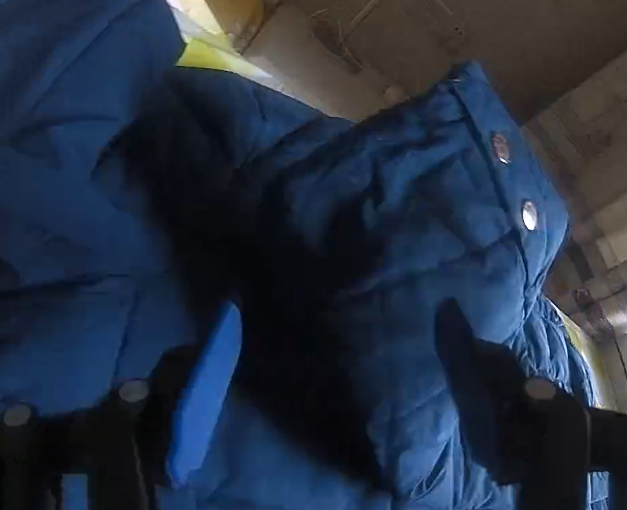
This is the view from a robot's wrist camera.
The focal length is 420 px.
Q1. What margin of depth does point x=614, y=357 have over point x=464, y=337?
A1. approx. 47.6 centimetres

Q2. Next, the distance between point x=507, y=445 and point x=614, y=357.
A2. approx. 70.4 centimetres

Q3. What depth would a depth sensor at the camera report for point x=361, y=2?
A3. approx. 87.5 centimetres

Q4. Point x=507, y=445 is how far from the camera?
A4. approx. 7.1 centimetres

